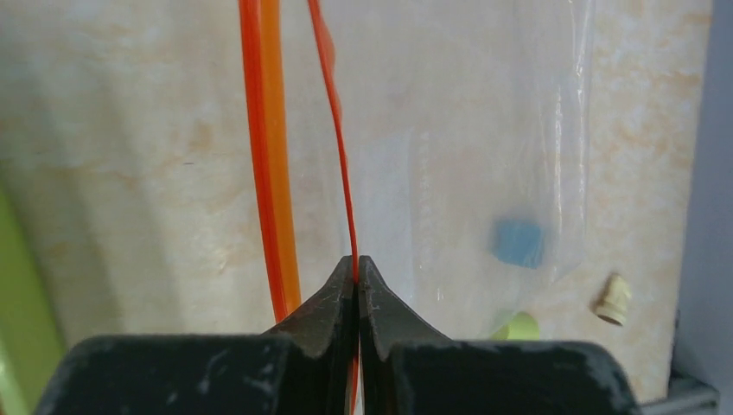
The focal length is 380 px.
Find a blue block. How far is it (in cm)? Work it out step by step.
Position in the image: (520, 235)
Endpoints: (517, 264), (522, 221)
Span in pixels = √((522 − 517)² + (264 − 221)²) = 43 px
Actual span ≈ 3.7 cm
Distance = focal length × actual span / span in pixels = 380 × 3.7 / 43 = 32.7 cm
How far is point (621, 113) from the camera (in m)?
0.319
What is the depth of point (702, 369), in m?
0.408
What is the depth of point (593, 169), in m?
0.321
